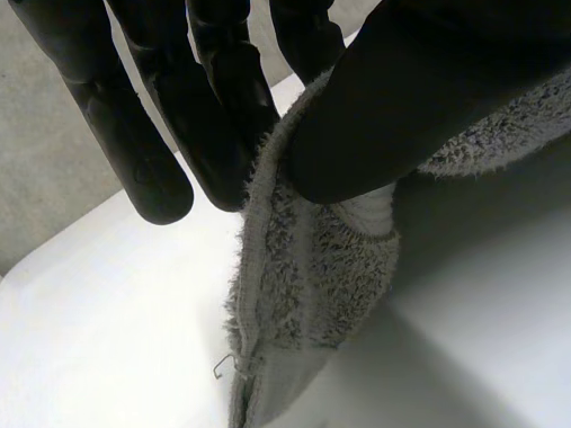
<question>camera to the spot at pixel <103, 158> distance pls
Use cm. Just the number.</question>
<answer>67.0</answer>
<question>Which lies at the greater depth: the spot at pixel <60, 212> or the spot at pixel <73, 265>?</question>
<answer>spot at pixel <60, 212></answer>
<question>Please report the distance between the lens and the spot at pixel <33, 176>. Use cm. Just the number.</question>
<answer>64.5</answer>
